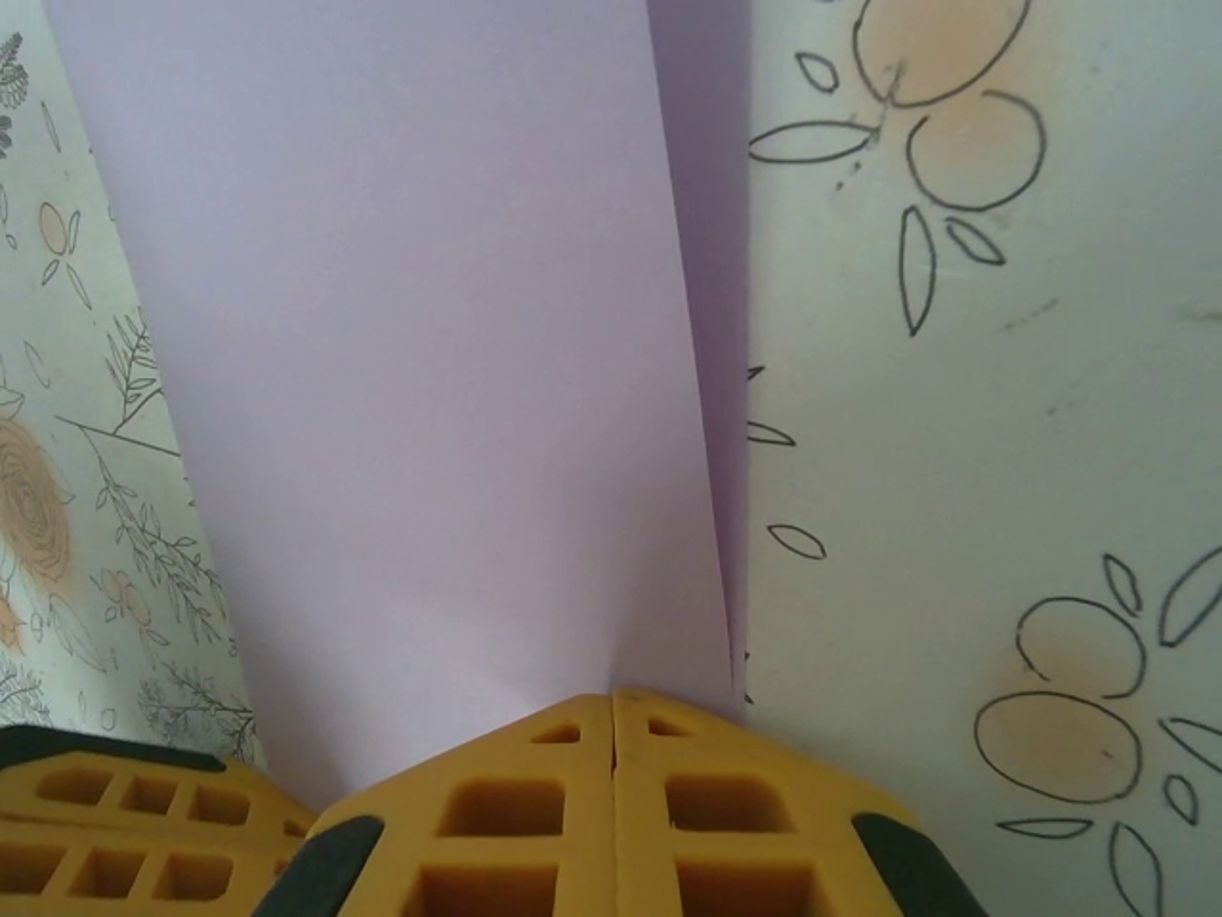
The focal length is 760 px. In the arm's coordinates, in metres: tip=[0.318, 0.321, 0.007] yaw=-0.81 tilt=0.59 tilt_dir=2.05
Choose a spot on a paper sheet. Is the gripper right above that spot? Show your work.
Paper sheet: at (401, 237)
Where the gripper would land: (618, 730)
Gap right in the image ≈ -0.028 m
Gap up in the image ≈ 0.059 m
Image right, in the arm's axes = (cos(yaw), sin(yaw)) = (cos(-0.81), sin(-0.81)) = (0.689, -0.724)
Image up, in the arm's axes = (-sin(yaw), cos(yaw)) = (0.724, 0.689)
Move = gap right × image right + gap up × image up = -0.028 × (0.689, -0.724) + 0.059 × (0.724, 0.689) = (0.023, 0.061) m
New position = tip + move = (0.318, 0.321) + (0.023, 0.061) = (0.341, 0.382) m
Distance to move = √(0.023² + 0.061²) = 0.065 m
Lined up (within 0.02 m)? 0.065 ≥ 0.02, so no
